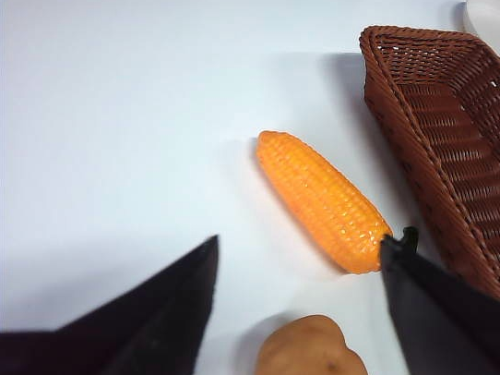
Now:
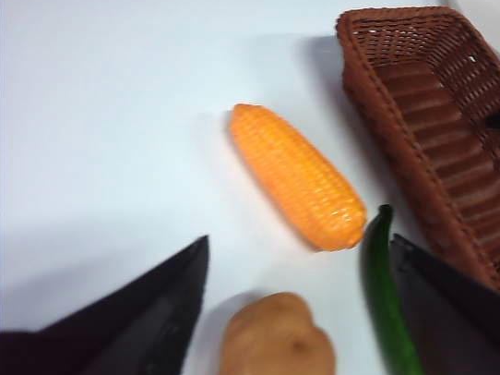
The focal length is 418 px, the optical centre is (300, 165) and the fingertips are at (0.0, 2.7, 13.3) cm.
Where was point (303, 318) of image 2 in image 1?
[335, 340]
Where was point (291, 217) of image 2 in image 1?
[319, 240]
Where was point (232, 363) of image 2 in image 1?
out of view
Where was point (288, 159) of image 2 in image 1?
[314, 183]
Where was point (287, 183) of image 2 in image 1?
[314, 207]
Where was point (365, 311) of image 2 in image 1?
[394, 334]
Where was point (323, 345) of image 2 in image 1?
[357, 368]
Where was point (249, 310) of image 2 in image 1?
[282, 333]
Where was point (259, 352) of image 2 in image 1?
[294, 374]
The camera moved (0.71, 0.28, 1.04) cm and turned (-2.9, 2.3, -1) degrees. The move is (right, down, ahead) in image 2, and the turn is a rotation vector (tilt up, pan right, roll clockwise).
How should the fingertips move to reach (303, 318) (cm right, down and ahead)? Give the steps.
Same point in image 1: (335, 340)
Lens distortion: small
Corrected for the turn = (335, 340) rotated by (2.9, -2.3, 1) degrees = (315, 316)
Parallax in x = 315 - 303 = 12 px
Pixels from centre = 315 - 300 = 15 px
Depth = (focal length * move right - pixels from centre * move ahead) / parallax = (418 * 0.71 - 15 * 1.04) / 12 = (296.78 - 15.6) / 12 = 281.18 / 12 = 23.4 cm
Right of the camera = (x - centre x) * depth / focal length = (303 - 300) * 23.4 / 418 = 0.2 cm
Down from the camera = (y - centre y) * depth / focal length = (318 - 165) * 23.4 / 418 = 8.6 cm
From the fingertips = (right, down, depth) - fingertips = (0.2, 8.6, 23.4) - (0.0, 2.7, 13.3) = (0.2, 5.9, 10.1) cm
If I closed now, would that point be between the fingertips? no
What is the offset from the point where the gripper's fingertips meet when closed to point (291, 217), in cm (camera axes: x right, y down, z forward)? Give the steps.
Same point in image 1: (319, 240)
Lens distortion: small
Corrected for the turn = (319, 240) rotated by (2.9, -2.3, 1) degrees = (301, 218)
Parallax in x = 301 - 291 = 10 px
Pixels from centre = 301 - 300 = 1 px
Depth = (focal length * move right - pixels from centre * move ahead) / parallax = (418 * 0.71 - 1 * 1.04) / 10 = (296.78 - 1.04) / 10 = 295.74 / 10 = 29.6 cm
Right of the camera = (x - centre x) * depth / focal length = (291 - 300) * 29.6 / 418 = -0.6 cm
Down from the camera = (y - centre y) * depth / focal length = (217 - 165) * 29.6 / 418 = 3.7 cm
From the fingertips = (right, down, depth) - fingertips = (-0.6, 3.7, 29.6) - (0.0, 2.7, 13.3) = (-0.6, 1.0, 16.3) cm
If I closed now, would that point be between the fingertips? no
